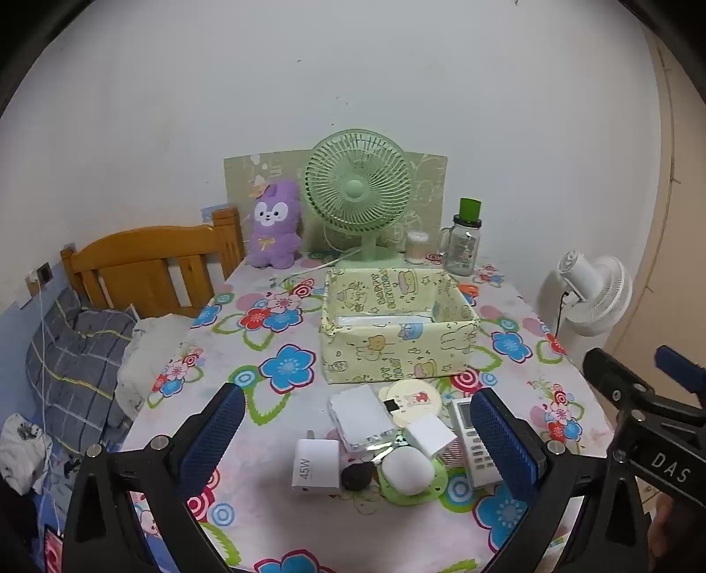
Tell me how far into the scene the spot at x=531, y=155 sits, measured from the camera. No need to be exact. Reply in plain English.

The distance from the camera to the spot at x=531, y=155 is 58 cm.

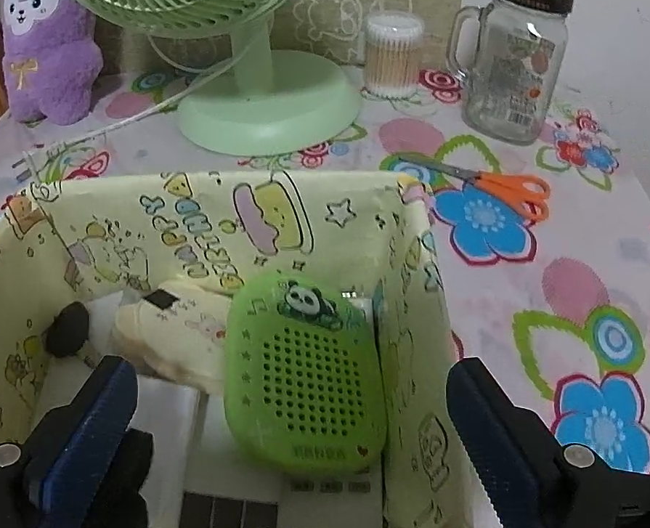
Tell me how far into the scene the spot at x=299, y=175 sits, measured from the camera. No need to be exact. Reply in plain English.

The distance from the camera to the spot at x=299, y=175 is 19 cm.

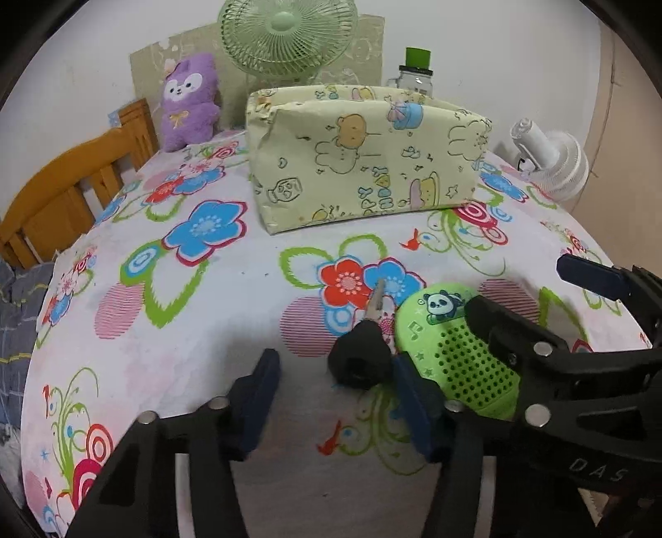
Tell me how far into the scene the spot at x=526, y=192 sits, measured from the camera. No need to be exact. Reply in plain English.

The distance from the camera to the spot at x=526, y=192 is 28 cm.

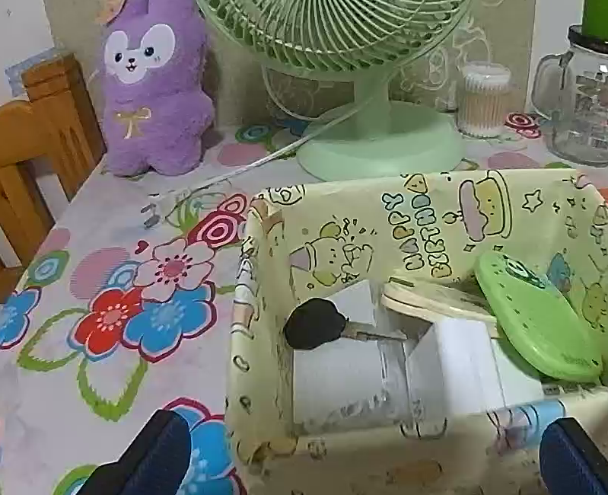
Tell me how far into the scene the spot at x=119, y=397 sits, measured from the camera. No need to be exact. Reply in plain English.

The distance from the camera to the spot at x=119, y=397 is 28 cm.

